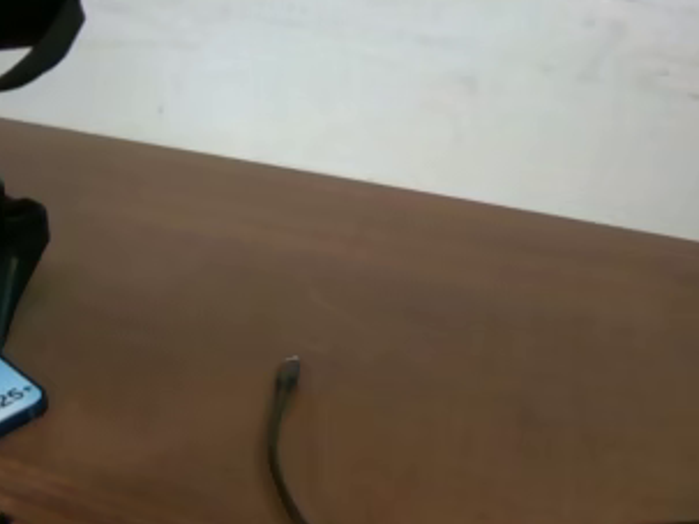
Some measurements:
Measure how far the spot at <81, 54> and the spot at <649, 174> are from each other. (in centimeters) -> roughly 50.4 centimeters
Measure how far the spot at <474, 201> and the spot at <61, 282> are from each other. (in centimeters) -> roughly 33.5 centimeters
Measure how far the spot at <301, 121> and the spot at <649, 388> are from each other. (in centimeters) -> roughly 37.0 centimeters
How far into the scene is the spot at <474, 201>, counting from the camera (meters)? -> roughly 0.635 meters
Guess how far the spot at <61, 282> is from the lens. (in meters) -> roughly 0.478 meters
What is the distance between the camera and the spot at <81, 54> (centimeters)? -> roughly 68.5 centimeters
